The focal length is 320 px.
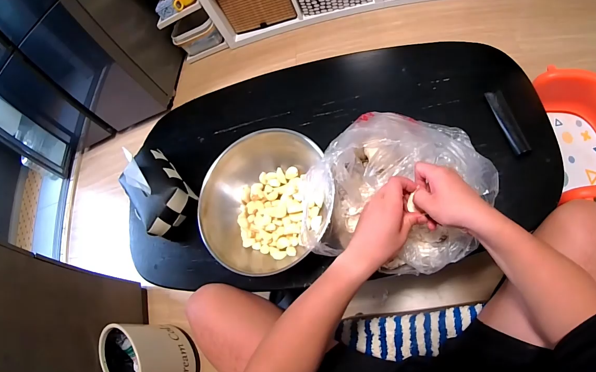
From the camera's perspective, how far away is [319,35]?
51.23 inches

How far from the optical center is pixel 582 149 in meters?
0.589

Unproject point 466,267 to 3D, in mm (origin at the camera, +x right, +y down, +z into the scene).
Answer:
(448, 230, 767)

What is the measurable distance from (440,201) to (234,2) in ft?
4.383

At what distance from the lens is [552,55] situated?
88.3 centimetres

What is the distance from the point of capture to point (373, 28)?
1.215 meters

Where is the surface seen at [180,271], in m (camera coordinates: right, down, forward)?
(-0.256, 0.177, 0.634)

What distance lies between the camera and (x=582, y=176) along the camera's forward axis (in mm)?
567

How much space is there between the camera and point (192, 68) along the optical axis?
155.9 cm

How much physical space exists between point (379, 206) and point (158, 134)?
25.72 inches

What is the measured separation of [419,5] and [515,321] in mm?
1317

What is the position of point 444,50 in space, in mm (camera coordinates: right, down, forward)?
(304, -296, 595)

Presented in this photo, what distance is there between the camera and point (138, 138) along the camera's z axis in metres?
1.421

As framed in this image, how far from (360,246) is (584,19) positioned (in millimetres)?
1558

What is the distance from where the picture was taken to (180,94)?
147.9 centimetres

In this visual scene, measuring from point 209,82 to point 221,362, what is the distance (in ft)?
4.160

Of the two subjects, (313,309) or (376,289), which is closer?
(313,309)

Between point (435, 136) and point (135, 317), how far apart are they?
3.917ft

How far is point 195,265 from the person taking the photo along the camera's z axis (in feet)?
2.068
